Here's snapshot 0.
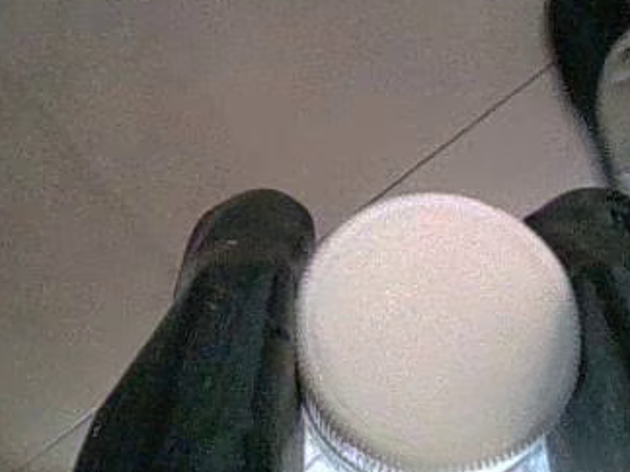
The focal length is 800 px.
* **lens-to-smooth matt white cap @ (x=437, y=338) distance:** 0.076 m
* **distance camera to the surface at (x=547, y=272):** 0.077 m
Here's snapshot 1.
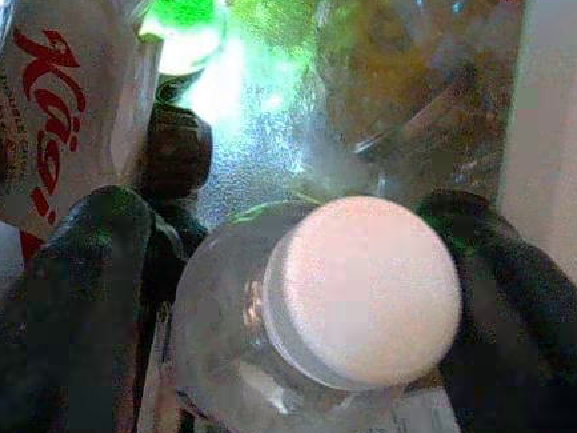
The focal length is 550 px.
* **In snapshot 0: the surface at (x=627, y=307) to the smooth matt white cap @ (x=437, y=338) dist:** 0.017 m
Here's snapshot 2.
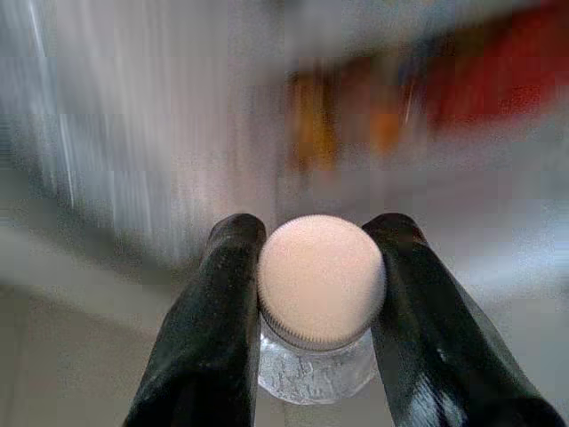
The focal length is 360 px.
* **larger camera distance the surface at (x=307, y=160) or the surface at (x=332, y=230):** The surface at (x=307, y=160)
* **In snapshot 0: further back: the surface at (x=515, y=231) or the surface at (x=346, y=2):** The surface at (x=346, y=2)
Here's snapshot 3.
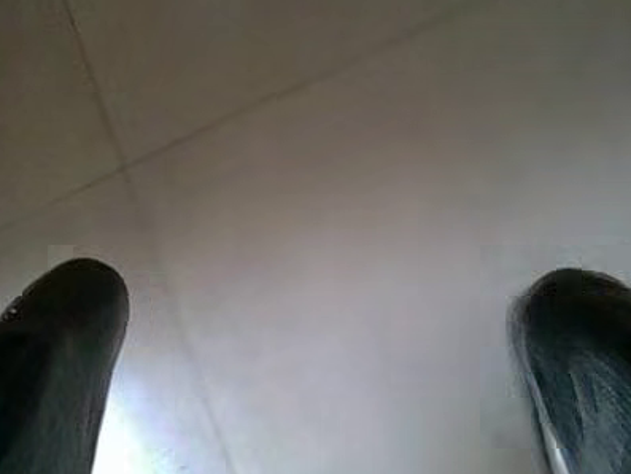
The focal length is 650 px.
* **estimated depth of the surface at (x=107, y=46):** 0.760 m
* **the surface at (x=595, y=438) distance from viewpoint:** 0.079 m
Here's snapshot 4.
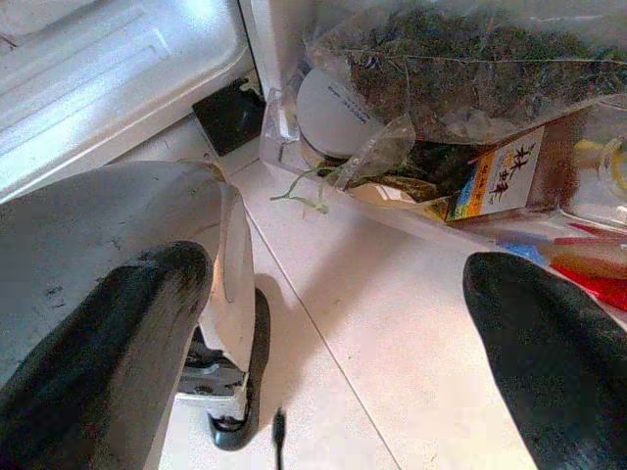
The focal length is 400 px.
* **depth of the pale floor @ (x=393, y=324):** 0.560 m
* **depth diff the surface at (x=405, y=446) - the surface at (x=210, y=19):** 0.078 m
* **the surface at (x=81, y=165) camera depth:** 0.495 m
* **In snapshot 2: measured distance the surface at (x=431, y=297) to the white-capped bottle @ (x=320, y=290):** 0.022 m
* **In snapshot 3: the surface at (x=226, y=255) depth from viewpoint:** 0.722 m
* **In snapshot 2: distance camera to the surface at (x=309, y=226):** 0.083 m
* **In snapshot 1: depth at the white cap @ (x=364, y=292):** 0.076 m
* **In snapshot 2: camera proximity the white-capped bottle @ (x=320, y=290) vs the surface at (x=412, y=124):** The white-capped bottle @ (x=320, y=290)
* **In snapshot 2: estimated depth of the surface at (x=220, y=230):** 0.089 m
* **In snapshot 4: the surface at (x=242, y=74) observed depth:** 0.515 m
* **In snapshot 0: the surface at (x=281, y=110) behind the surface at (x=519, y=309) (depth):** 0.549 m
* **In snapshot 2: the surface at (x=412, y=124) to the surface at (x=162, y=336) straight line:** 0.456 m
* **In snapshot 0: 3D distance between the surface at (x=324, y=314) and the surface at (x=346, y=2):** 0.541 m
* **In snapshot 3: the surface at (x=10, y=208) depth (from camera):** 0.767 m
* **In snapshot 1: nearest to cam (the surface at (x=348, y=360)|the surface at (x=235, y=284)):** The surface at (x=348, y=360)
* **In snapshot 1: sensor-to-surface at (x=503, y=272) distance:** 0.079 m
